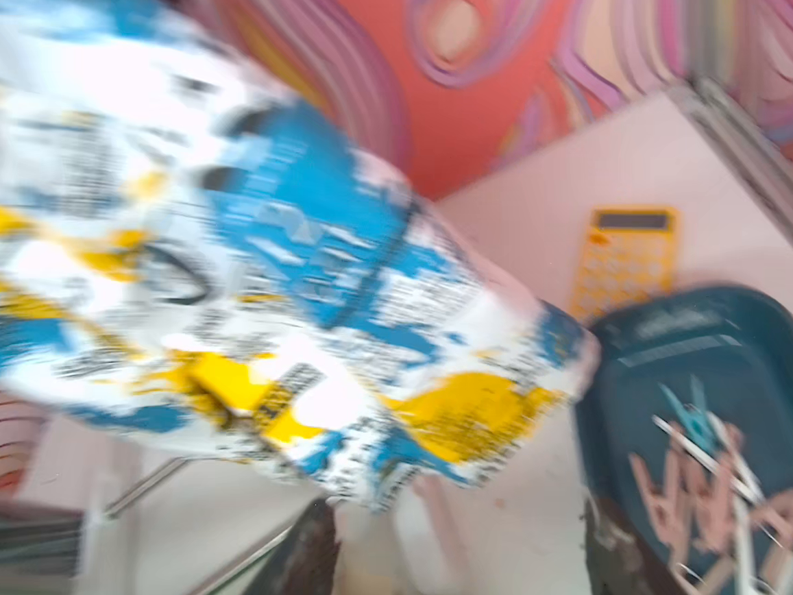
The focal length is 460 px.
How far is the printed cloth @ 101,220 from where the fingertips are? A rough figure will do.
20 cm.
